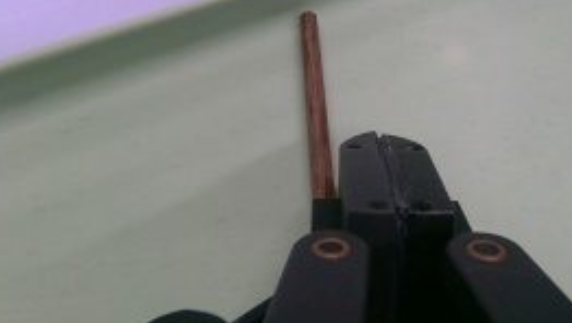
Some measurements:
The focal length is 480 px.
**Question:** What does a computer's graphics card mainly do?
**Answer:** It processes images and video so they can be shown on a screen.

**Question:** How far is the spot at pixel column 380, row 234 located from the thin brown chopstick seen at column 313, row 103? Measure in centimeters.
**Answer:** ~5.1 centimetres

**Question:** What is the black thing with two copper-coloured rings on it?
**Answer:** It looks like a robot gripper with its jaws closed.

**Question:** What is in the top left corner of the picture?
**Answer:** A plain pale purple area

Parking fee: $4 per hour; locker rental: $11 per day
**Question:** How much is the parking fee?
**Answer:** $4 per hour

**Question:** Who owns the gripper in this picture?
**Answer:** I can't tell from the photo who owns it.

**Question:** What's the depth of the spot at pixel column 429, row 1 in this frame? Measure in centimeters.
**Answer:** ~13.6 centimetres

